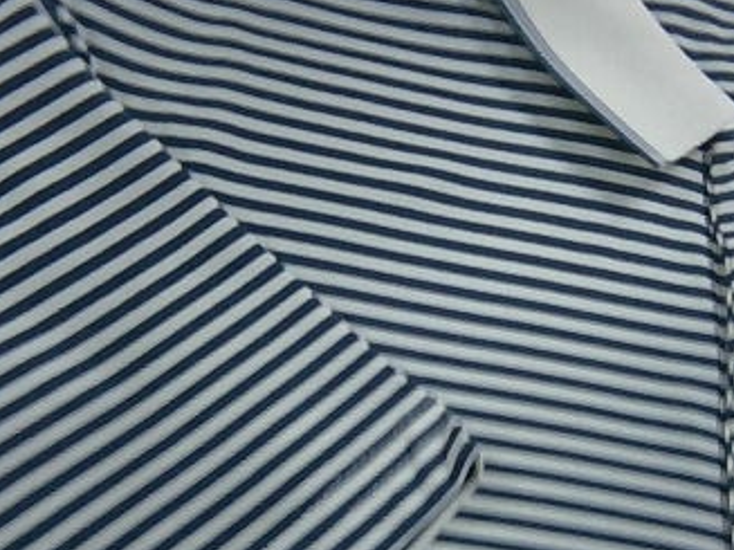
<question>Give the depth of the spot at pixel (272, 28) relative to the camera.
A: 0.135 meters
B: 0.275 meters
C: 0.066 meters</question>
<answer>B: 0.275 meters</answer>
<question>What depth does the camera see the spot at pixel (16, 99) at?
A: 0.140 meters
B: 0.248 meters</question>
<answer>B: 0.248 meters</answer>
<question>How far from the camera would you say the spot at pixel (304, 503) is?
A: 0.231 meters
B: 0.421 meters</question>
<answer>A: 0.231 meters</answer>
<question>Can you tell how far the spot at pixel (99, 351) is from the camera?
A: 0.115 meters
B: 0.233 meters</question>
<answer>B: 0.233 meters</answer>
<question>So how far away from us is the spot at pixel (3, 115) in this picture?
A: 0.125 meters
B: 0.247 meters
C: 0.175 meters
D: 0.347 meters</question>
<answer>B: 0.247 meters</answer>
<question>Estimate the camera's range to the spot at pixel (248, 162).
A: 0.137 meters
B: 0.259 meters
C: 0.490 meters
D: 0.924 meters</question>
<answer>B: 0.259 meters</answer>
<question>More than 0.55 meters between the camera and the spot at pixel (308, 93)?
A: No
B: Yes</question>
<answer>A: No</answer>
